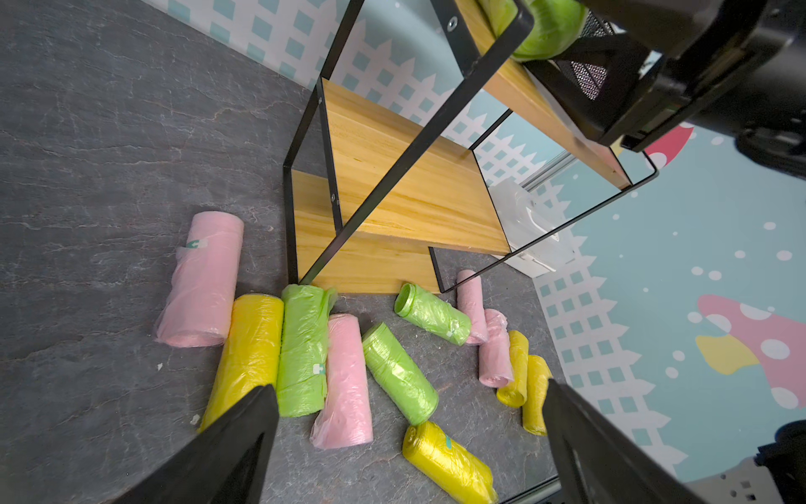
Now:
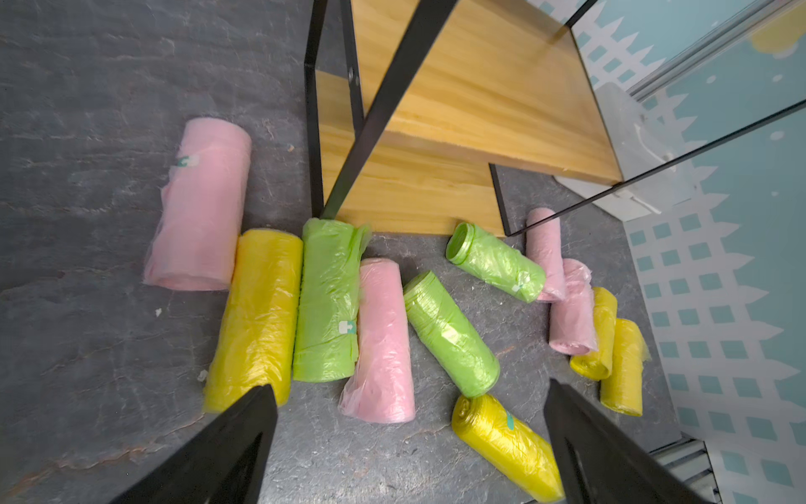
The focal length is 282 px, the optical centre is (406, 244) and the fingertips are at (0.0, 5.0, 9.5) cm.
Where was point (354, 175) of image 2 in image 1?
[331, 256]
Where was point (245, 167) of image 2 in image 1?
[240, 246]
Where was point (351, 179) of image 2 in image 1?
[328, 258]
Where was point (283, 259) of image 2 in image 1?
[270, 317]
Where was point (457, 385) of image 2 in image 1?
[405, 416]
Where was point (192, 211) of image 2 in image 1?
[201, 283]
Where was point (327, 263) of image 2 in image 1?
[304, 318]
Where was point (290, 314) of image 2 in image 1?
[274, 360]
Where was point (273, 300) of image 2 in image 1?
[262, 349]
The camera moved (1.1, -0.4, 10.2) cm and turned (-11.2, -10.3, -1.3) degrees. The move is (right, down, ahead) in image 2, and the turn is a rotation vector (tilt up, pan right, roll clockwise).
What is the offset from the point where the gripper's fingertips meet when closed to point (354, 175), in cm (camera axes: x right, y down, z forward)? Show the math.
Match in image 1: (331, 256)
Lens distortion: small
Corrected for the turn = (331, 256) rotated by (11.2, 10.3, 1.3) degrees = (383, 200)
Parallax in x = 383 − 354 = 29 px
Pixels from centre = 383 − 406 = -23 px
Depth = (focal length × move right − pixels from centre × move ahead) / parallax = (282 × 1.1 − (-23) × 10.2) / 29 = (310.2 − (-234.6)) / 29 = 544.8 / 29 = 18.8 cm
Right of the camera ≈ -3.5 cm
Down from the camera ≈ -4.3 cm
Offset = (right, down, depth) − fingertips = (-3.5, -4.3, 18.8) − (0.0, 5.0, 9.5) = (-3.5, -9.3, 9.3) cm
Is that point where the fingertips would close? no
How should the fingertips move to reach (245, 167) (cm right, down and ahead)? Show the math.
Match in image 1: (240, 246)
Lens distortion: small
Corrected for the turn = (240, 246) rotated by (11.2, 10.3, 1.3) degrees = (301, 189)
Parallax in x = 301 − 245 = 56 px
Pixels from centre = 301 − 406 = -105 px
Depth = (focal length × move right − pixels from centre × move ahead) / parallax = (282 × 1.1 − (-105) × 10.2) / 56 = (310.2 − (-1071)) / 56 = 1381.2 / 56 = 24.7 cm
Right of the camera ≈ -14.2 cm
Down from the camera ≈ -6.3 cm
Offset = (right, down, depth) − fingertips = (-14.2, -6.3, 24.7) − (0.0, 5.0, 9.5) = (-14.2, -11.3, 15.2) cm
Is that point where the fingertips would close? no
